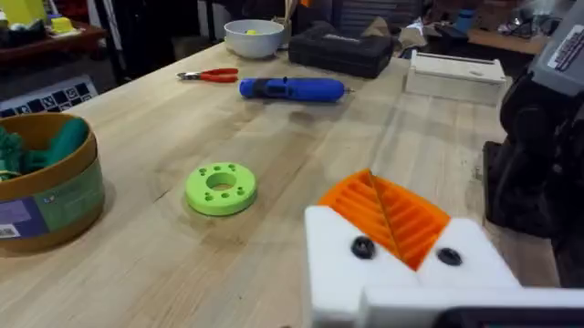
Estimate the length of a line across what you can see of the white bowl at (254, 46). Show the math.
Real size ≈ 14.2 cm
Edge pixels: (225, 38), (282, 38)
Apparent size = 282 − 225 = 57 px
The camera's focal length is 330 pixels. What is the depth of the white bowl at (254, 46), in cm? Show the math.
Distance from the camera = focal length × real size / apparent size = 330 × 14.2 / 57 = 82.2 cm
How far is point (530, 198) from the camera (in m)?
0.413
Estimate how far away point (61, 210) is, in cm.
33.3
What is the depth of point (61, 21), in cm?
135.6
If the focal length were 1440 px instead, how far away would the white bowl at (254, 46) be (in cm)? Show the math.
Distance from the camera = focal length × real size / apparent size = 1440 × 14.2 / 57 = 358.7 cm
